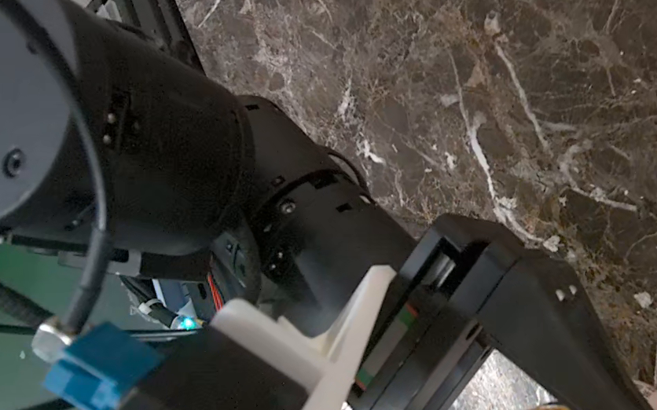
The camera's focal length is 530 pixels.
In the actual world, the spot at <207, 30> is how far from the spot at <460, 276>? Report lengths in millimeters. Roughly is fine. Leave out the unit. 463
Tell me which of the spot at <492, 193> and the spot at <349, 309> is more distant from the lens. spot at <492, 193>
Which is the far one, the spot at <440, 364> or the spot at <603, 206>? spot at <603, 206>
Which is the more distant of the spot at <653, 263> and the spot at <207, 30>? spot at <207, 30>
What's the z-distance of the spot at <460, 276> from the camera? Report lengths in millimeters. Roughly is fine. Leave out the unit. 154
